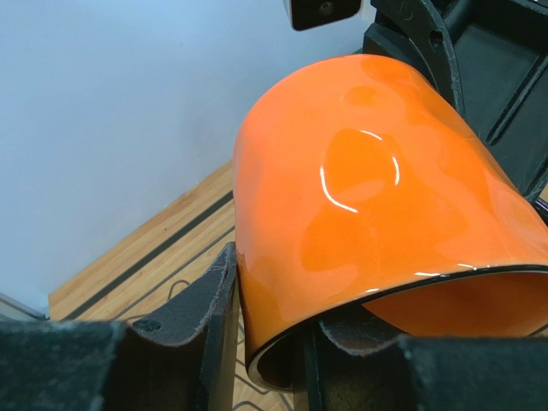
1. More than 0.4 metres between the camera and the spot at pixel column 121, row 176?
Yes.
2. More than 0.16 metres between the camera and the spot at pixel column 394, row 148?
No.
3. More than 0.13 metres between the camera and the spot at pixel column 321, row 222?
No.
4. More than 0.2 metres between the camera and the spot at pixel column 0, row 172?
Yes.
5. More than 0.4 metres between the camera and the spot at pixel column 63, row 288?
Yes.
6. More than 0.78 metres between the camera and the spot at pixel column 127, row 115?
No.
